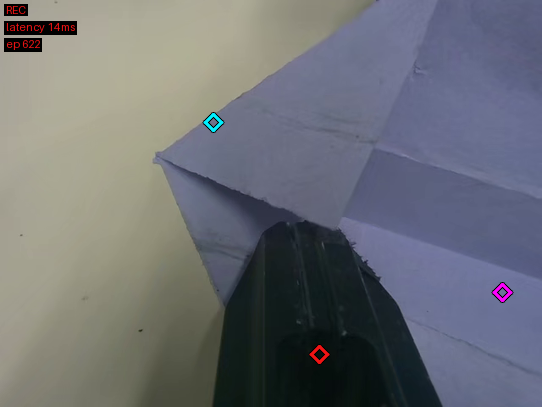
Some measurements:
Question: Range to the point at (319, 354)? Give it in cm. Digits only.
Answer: 5.7

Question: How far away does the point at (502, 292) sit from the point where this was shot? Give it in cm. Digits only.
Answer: 9.8

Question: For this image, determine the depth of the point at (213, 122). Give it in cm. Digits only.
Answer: 9.7

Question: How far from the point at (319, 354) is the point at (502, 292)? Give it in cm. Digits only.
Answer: 7.4

